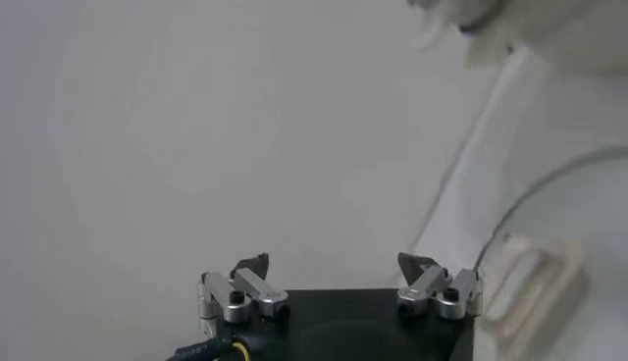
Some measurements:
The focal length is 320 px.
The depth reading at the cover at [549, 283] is 273 millimetres.
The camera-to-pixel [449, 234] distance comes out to 539 millimetres.
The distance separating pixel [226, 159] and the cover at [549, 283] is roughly 559 millimetres.
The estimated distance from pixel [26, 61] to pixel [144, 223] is 390 millimetres.
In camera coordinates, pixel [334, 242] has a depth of 681 millimetres.
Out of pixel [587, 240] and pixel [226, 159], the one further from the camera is pixel [226, 159].
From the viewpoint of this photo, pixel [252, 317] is 154 millimetres away.
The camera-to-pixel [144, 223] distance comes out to 689 millimetres.
